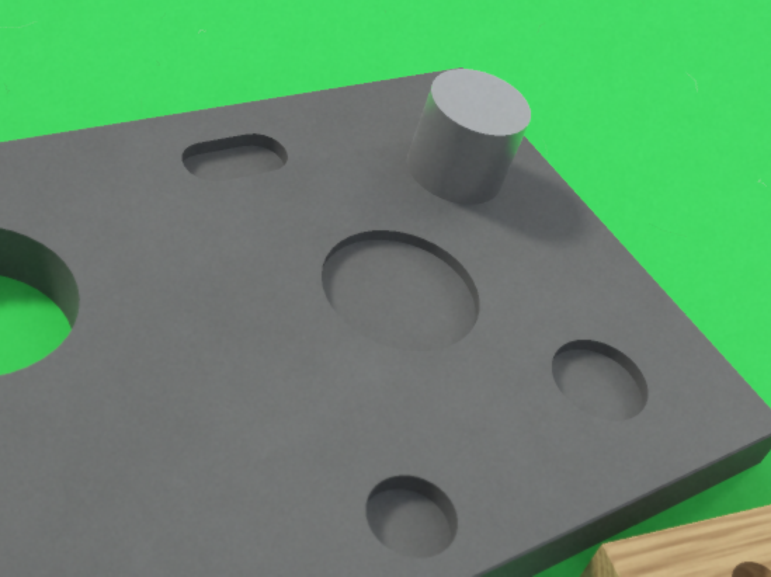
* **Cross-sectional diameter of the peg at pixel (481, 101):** 26 mm
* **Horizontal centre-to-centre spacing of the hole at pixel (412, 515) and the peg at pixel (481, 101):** 107 mm
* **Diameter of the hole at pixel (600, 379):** 23 mm
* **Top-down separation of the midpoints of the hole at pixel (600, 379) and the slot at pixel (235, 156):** 102 mm
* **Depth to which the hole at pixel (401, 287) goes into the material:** 3 mm
